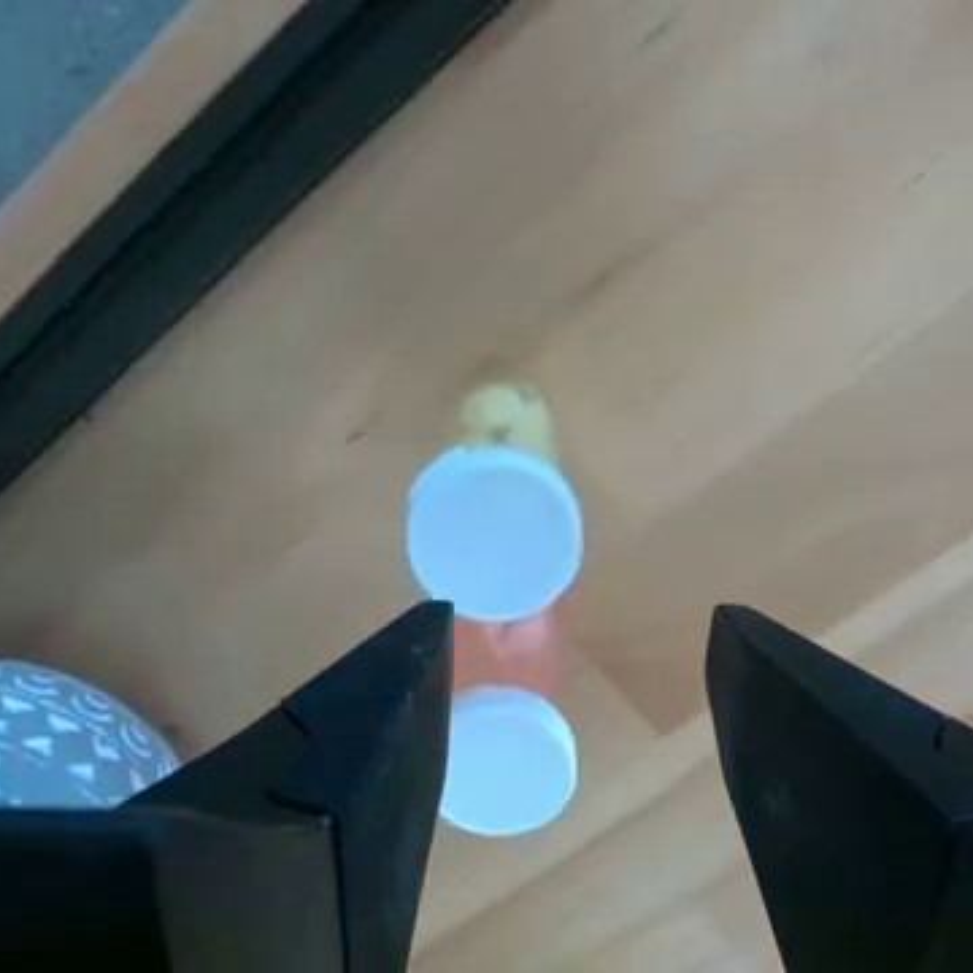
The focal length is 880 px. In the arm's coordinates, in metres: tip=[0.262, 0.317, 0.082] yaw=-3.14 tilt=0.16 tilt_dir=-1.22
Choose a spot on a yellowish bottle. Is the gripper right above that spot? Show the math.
Yellowish bottle: at (495, 520)
Spot straight below the gripper: (580, 601)
Gap right in the image ≈ -0.012 m
Gap up in the image ≈ 0.012 m
Image right, in the arm's axes = (cos(yaw), sin(yaw)) = (cos(-3.14), sin(-3.14)) = (-1.000, -0.002)
Image up, in the arm's axes = (-sin(yaw), cos(yaw)) = (0.002, -1.000)
Move = gap right * image right + gap up * image up = -0.012 * (-1.000, -0.002) + 0.012 * (0.002, -1.000) = (0.012, -0.012) m
Target = tip + move = (0.262, 0.317) + (0.012, -0.012) = (0.274, 0.305) m
Length of the move = sqrt(0.012^2 + (-0.012)^2) = 0.017 m
Lined up (within 0.02 m)? 0.017 < 0.02, so yes
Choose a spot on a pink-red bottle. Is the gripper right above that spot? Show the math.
Pink-red bottle: at (498, 736)
Spot straight below the gripper: (580, 601)
Gap right in the image ≈ -0.013 m
Gap up in the image ≈ -0.025 m
Image right, in the arm's axes = (cos(yaw), sin(yaw)) = (cos(-3.14), sin(-3.14)) = (-1.000, -0.002)
Image up, in the arm's axes = (-sin(yaw), cos(yaw)) = (0.002, -1.000)
Move = gap right * image right + gap up * image up = -0.013 * (-1.000, -0.002) + (-0.025) * (0.002, -1.000) = (0.013, 0.025) m
Target = tip + move = (0.262, 0.317) + (0.013, 0.025) = (0.275, 0.342) m
Length of the move = sqrt(0.013^2 + 0.025^2) = 0.028 m
Lined up (within 0.02 m)? 0.028 >= 0.02, so no
